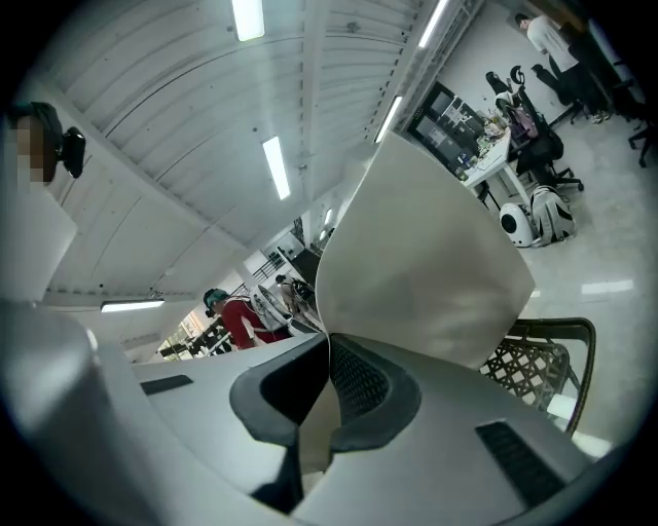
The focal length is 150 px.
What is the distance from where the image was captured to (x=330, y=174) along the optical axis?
12.733 feet

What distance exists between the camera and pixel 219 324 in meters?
2.889

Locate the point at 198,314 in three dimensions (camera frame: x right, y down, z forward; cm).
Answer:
(-777.2, 339.0, 722.2)

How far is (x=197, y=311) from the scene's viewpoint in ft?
23.667

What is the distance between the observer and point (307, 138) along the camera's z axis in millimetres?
2134

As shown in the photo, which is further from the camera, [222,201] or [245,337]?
[222,201]

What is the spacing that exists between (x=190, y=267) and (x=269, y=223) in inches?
83.84

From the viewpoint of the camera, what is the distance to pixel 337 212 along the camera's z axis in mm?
5193

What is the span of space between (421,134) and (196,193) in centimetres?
585.5

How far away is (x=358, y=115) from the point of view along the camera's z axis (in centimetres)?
251.9

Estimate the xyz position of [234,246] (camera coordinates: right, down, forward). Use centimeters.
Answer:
(-207.3, -25.0, 304.4)

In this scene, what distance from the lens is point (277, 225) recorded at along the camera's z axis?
3957 mm

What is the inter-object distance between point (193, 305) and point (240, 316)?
390.6 centimetres

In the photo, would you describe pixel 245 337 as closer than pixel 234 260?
Yes

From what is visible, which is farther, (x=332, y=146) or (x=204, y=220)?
(x=332, y=146)

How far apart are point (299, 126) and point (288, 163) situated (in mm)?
719

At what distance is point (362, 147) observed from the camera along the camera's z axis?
3.569 m
